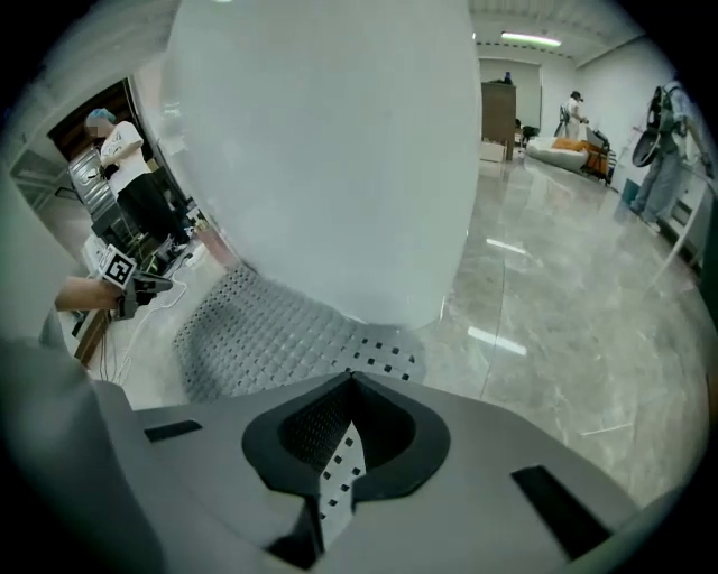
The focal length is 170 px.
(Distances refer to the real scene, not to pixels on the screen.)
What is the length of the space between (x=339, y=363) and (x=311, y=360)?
49 millimetres

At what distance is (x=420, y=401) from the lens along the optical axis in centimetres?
6.8

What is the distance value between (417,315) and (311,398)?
8.36 inches

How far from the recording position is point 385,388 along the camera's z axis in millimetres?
83

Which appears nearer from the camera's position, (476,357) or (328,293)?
(476,357)

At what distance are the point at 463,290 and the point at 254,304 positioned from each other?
46.9 cm

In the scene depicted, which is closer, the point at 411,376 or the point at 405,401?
the point at 405,401

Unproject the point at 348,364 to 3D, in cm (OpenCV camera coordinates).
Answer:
(-1.4, 11.9, 24.9)

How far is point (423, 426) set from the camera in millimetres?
51

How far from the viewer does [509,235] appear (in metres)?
0.381

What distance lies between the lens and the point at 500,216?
451 mm

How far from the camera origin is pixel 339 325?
299mm

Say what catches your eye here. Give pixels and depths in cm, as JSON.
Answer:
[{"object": "mat", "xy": [259, 331], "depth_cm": 32.1}]

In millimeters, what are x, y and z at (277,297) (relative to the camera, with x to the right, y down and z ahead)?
(-187, 22, 378)

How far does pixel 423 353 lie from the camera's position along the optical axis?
0.238 m

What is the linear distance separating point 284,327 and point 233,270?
369 mm

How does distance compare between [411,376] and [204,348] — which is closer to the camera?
[411,376]

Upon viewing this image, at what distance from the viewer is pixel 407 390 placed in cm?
8.0
